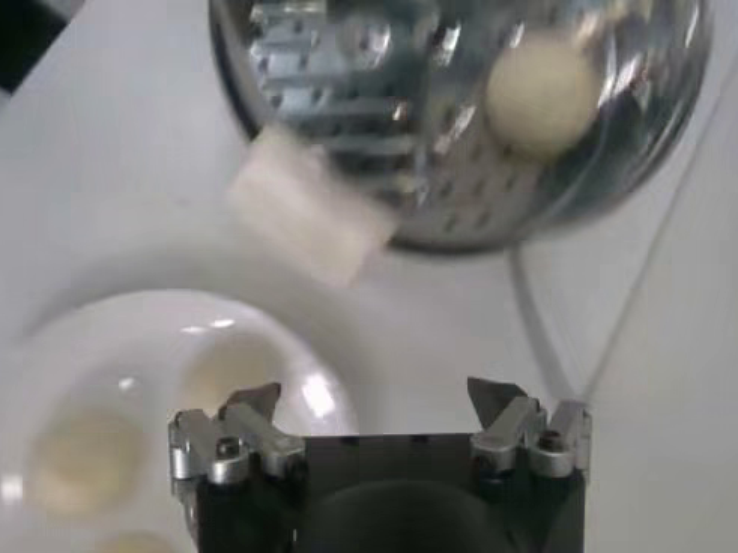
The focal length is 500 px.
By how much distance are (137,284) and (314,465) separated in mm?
329

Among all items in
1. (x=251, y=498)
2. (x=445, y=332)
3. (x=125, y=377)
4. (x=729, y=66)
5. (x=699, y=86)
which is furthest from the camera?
(x=729, y=66)

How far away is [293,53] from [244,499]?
26.6 centimetres

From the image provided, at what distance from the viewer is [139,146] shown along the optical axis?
16.93 inches

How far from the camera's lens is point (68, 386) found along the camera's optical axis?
390 millimetres

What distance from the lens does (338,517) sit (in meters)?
0.117

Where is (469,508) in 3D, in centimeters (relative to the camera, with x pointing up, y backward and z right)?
(-5.6, -12.0, 2.4)

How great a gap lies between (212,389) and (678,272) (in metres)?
0.492

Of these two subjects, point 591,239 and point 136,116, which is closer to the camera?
point 136,116

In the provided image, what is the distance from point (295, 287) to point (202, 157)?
142 mm

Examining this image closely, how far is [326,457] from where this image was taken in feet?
0.492

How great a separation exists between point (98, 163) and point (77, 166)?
0.017 meters

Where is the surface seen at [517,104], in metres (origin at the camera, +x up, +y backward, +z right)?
(0.110, -0.320, 0.095)

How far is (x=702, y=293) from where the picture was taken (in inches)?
21.39

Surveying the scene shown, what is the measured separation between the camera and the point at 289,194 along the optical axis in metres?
0.257

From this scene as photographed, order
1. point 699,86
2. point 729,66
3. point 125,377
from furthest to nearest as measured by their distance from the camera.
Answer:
point 729,66 > point 125,377 > point 699,86

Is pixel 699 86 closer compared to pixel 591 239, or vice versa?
pixel 699 86

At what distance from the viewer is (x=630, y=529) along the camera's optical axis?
1.631 feet

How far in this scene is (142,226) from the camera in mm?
424

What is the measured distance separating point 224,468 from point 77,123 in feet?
1.302

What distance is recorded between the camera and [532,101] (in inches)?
12.37

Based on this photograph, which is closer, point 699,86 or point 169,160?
point 699,86

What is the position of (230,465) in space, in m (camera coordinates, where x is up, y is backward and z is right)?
(-0.052, -0.137, -0.038)
